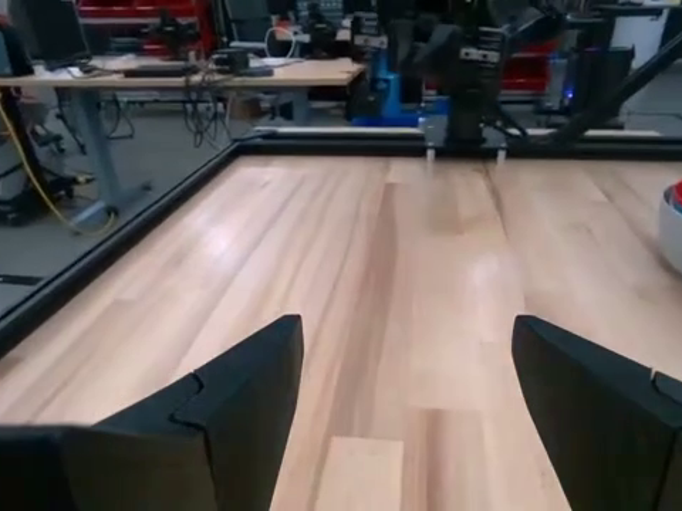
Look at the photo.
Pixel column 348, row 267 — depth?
about 0.443 m
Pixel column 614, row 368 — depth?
about 0.072 m
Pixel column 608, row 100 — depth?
about 0.679 m
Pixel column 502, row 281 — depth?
about 0.405 m
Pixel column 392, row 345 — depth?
about 0.339 m
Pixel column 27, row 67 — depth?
about 2.525 m
